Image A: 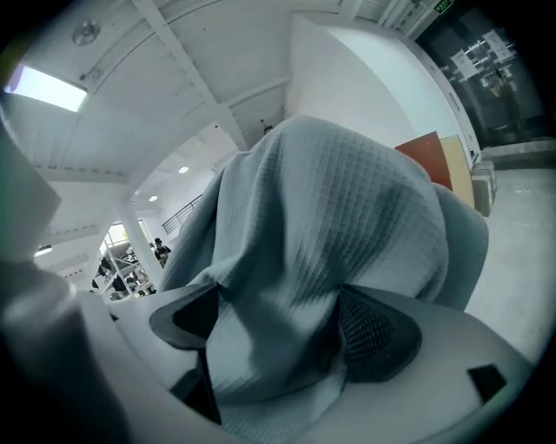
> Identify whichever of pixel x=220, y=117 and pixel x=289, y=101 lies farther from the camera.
Pixel x=289, y=101.
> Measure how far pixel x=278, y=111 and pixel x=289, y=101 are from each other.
About 0.60 m.
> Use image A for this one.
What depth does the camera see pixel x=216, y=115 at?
Roughly 1.56 m from the viewpoint.
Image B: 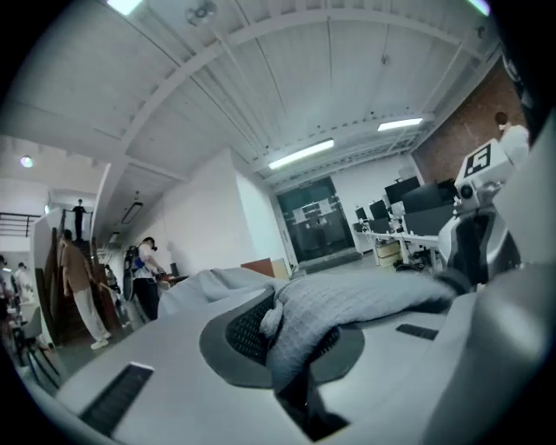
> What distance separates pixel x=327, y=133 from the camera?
Approximately 2.26 m.
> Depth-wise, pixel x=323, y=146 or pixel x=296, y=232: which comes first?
That's pixel x=323, y=146.
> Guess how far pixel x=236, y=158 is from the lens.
Depth: 2.12 m.
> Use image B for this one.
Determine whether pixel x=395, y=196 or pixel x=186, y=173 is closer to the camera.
Pixel x=186, y=173 is nearer.
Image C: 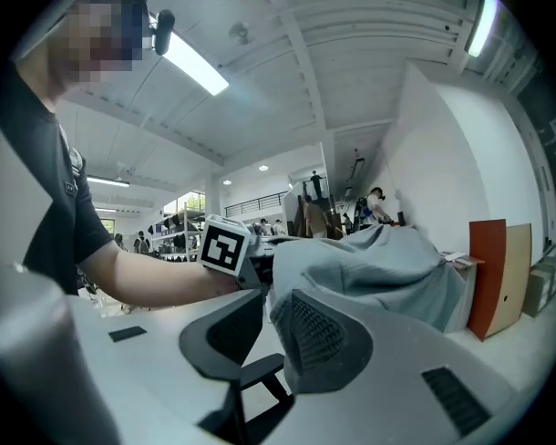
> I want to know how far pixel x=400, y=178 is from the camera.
It's 1.98 m away.
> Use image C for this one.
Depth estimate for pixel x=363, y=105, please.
I'd estimate 1.54 m.
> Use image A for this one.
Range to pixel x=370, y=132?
Close to 1.04 m.
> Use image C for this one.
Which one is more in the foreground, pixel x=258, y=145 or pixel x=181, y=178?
Going with pixel x=258, y=145.
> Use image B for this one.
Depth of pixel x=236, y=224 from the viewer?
I'd say 1.81 m.
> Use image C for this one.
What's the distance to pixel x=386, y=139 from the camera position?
About 2.11 m.
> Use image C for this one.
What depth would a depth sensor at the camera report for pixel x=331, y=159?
Somewhere near 2.77 m.
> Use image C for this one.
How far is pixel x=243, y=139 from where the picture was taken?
It's roughly 2.24 m from the lens.
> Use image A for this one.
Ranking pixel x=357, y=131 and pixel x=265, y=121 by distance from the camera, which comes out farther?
Pixel x=265, y=121 is further away.
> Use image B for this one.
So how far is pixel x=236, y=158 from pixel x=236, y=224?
Best guess: 1.22 m.
